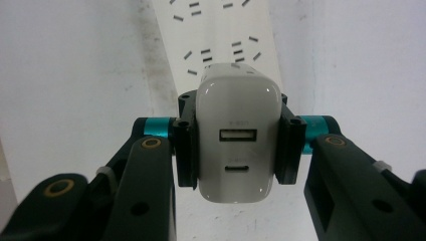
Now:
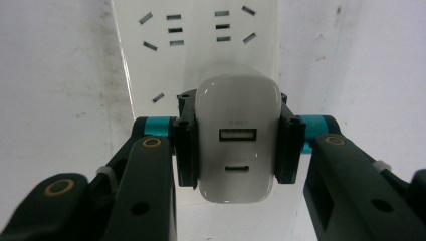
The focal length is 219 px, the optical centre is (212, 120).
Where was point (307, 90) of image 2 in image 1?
[298, 44]
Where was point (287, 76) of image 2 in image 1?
[280, 35]
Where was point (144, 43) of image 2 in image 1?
[174, 17]
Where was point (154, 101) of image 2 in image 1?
[185, 58]
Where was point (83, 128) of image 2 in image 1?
[131, 98]
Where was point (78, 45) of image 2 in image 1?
[124, 34]
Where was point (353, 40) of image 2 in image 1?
[324, 0]
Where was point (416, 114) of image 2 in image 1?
[391, 51]
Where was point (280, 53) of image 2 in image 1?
[271, 18]
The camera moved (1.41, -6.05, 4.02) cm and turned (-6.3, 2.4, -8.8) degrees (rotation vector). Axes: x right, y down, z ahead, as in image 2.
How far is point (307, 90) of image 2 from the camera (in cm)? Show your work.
Match in image 1: (298, 44)
Lens distortion: small
With the camera's turn undone = (298, 44) rotated by (6.3, -2.4, 8.8) degrees = (304, 32)
Disparity in y = 32 - 90 = -58 px
Pixels from centre = 32 - 120 = -88 px
Depth = (focal length · move down - pixels from centre · move ahead) / disparity = (219 · (-6.05) - (-88) · 4.02) / (-58) = (-1324.95 - (-353.76)) / (-58) = -971.19 / (-58) = 16.7 cm
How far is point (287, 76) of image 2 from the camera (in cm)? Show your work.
Match in image 1: (280, 35)
Lens distortion: small
With the camera's turn undone = (280, 35) rotated by (6.3, -2.4, 8.8) degrees = (287, 19)
Disparity in y = 19 - 76 = -57 px
Pixels from centre = 19 - 120 = -101 px
Depth = (focal length · move down - pixels from centre · move ahead) / disparity = (219 · (-6.05) - (-101) · 4.02) / (-57) = (-1324.95 - (-406.02)) / (-57) = -918.93 / (-57) = 16.1 cm
